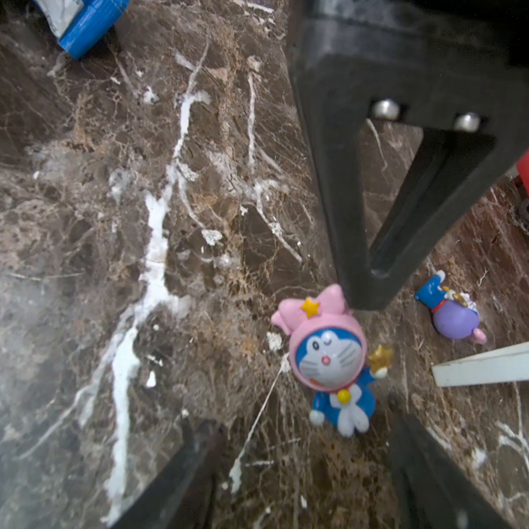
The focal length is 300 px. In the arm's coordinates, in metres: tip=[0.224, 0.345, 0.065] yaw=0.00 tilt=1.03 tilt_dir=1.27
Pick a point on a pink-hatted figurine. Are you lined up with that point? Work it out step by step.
Pink-hatted figurine: at (329, 353)
Where the gripper would land if it went straight down: (258, 430)
Error right in the image ≈ 0.004 m
Error up in the image ≈ 0.022 m
Image right, in the arm's axes = (cos(yaw), sin(yaw)) = (cos(0.00), sin(0.00)) = (1.000, 0.000)
Image up, in the arm's axes = (-sin(yaw), cos(yaw)) = (0.000, 1.000)
Move = error right * image right + error up * image up = 0.004 * (1.000, 0.000) + 0.022 * (0.000, 1.000) = (0.004, 0.022) m
Target = tip + move = (0.224, 0.345) + (0.004, 0.022) = (0.228, 0.367) m
Distance to move = sqrt(0.004^2 + 0.022^2) = 0.022 m
Lined up (within 0.02 m)? 0.022 >= 0.02, so no
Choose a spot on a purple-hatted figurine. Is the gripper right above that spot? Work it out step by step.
Purple-hatted figurine: at (452, 315)
Where the gripper would land if it went straight down: (258, 430)
Error right in the image ≈ 0.116 m
Error up in the image ≈ 0.063 m
Image right, in the arm's axes = (cos(yaw), sin(yaw)) = (cos(0.00), sin(0.00)) = (1.000, 0.000)
Image up, in the arm's axes = (-sin(yaw), cos(yaw)) = (0.000, 1.000)
Move = error right * image right + error up * image up = 0.116 * (1.000, 0.000) + 0.063 * (0.000, 1.000) = (0.116, 0.063) m
Target = tip + move = (0.224, 0.345) + (0.116, 0.063) = (0.340, 0.408) m
Distance to move = sqrt(0.116^2 + 0.063^2) = 0.132 m
Lined up (within 0.02 m)? 0.132 >= 0.02, so no
